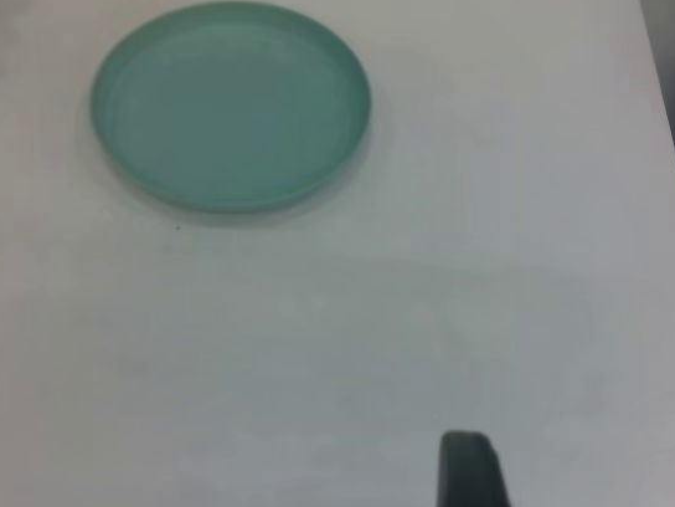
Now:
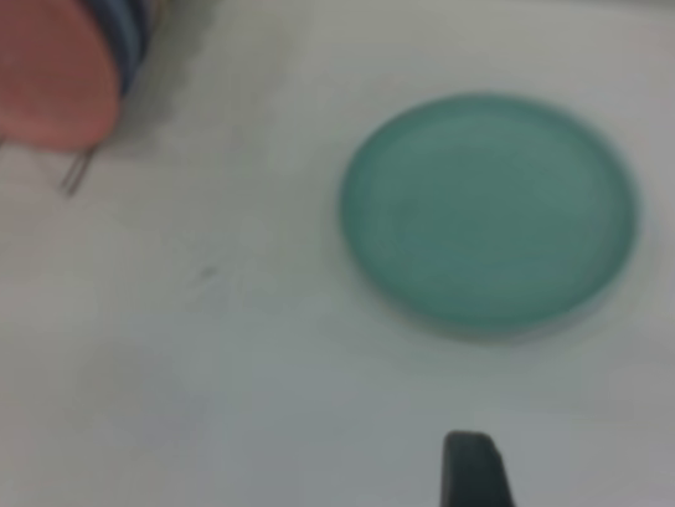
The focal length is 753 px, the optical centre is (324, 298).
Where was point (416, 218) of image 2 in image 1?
[169, 123]
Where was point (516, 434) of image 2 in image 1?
[277, 298]
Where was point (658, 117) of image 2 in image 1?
[377, 31]
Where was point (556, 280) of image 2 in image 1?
[302, 167]
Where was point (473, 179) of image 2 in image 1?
[221, 87]
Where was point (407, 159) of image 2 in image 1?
[156, 72]
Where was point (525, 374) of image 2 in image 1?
[281, 248]
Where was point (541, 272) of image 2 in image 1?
[289, 162]
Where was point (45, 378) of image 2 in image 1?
out of view
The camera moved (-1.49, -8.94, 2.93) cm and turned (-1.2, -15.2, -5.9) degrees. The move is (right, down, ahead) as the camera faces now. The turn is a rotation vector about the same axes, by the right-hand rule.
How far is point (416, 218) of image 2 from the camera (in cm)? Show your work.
Match in image 1: (169, 123)
Lens distortion: small
Without the rotation = (169, 123) rotated by (1.2, 15.2, 5.9) degrees = (390, 104)
Parallax in y = 104 − 218 = -114 px
Pixels from centre = 104 − 298 = -194 px
Depth = (focal length × move down − pixels from centre × move ahead) / parallax = (753 × (-8.94) − (-194) × 2.93) / (-114) = (-6731.82 − (-568.42)) / (-114) = -6163.4 / (-114) = 54.1 cm
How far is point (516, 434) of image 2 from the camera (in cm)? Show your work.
Match in image 1: (277, 298)
Lens distortion: small
Without the rotation = (277, 298) rotated by (1.2, 15.2, 5.9) degrees = (480, 288)
Parallax in y = 288 − 434 = -146 px
Pixels from centre = 288 − 298 = -10 px
Depth = (focal length × move down − pixels from centre × move ahead) / parallax = (753 × (-8.94) − (-10) × 2.93) / (-146) = (-6731.82 − (-29.3)) / (-146) = -6702.52 / (-146) = 45.9 cm
